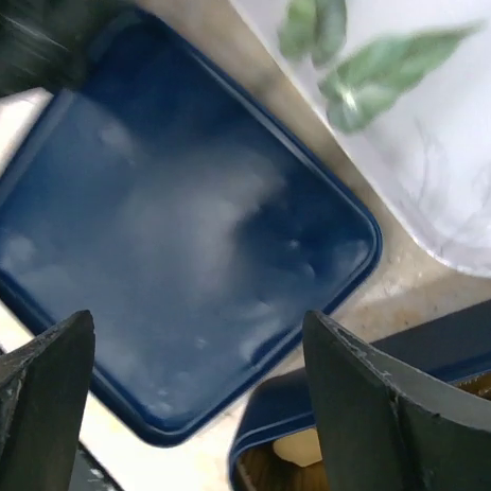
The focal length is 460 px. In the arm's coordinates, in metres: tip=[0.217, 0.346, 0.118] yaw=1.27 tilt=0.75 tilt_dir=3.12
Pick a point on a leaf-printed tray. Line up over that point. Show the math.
Leaf-printed tray: at (484, 100)
Going straight down, the gripper lands at: (249, 267)
Gap right in the image ≈ 0.105 m
Gap up in the image ≈ 0.082 m
Image right, in the arm's axes = (cos(yaw), sin(yaw)) = (cos(1.27), sin(1.27)) = (0.296, 0.955)
Image up, in the arm's axes = (-sin(yaw), cos(yaw)) = (-0.955, 0.296)
Move = gap right × image right + gap up × image up = 0.105 × (0.296, 0.955) + 0.082 × (-0.955, 0.296) = (-0.047, 0.125) m
New position = tip + move = (0.217, 0.346) + (-0.047, 0.125) = (0.170, 0.471) m
Distance to move = √((-0.047)² + 0.125²) = 0.134 m
Lined up before moving (within 0.02 m)? 0.134 ≥ 0.02, so no
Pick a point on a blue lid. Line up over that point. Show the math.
Blue lid: at (165, 220)
Going straight down, the gripper lands at: (249, 267)
Gap right in the image ≈ -0.047 m
Gap up in the image ≈ 0.024 m
Image right, in the arm's axes = (cos(yaw), sin(yaw)) = (cos(1.27), sin(1.27)) = (0.296, 0.955)
Image up, in the arm's axes = (-sin(yaw), cos(yaw)) = (-0.955, 0.296)
Move = gap right × image right + gap up × image up = -0.047 × (0.296, 0.955) + 0.024 × (-0.955, 0.296) = (-0.037, -0.038) m
New position = tip + move = (0.217, 0.346) + (-0.037, -0.038) = (0.180, 0.308) m
Distance to move = √((-0.037)² + (-0.038)²) = 0.053 m
Lined up before moving (within 0.02 m)? 0.053 ≥ 0.02, so no
